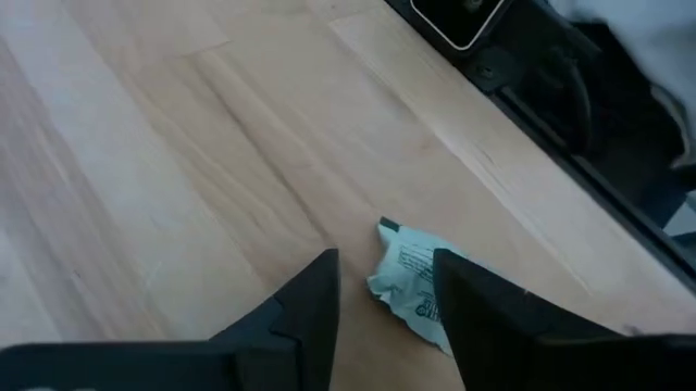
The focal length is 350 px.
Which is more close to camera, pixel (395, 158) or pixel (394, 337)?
pixel (394, 337)
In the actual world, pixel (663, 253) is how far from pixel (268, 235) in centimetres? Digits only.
17.9
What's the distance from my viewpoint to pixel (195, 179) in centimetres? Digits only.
11.5
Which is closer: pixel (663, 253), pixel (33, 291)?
pixel (33, 291)
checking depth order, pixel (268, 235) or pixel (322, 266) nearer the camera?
pixel (322, 266)
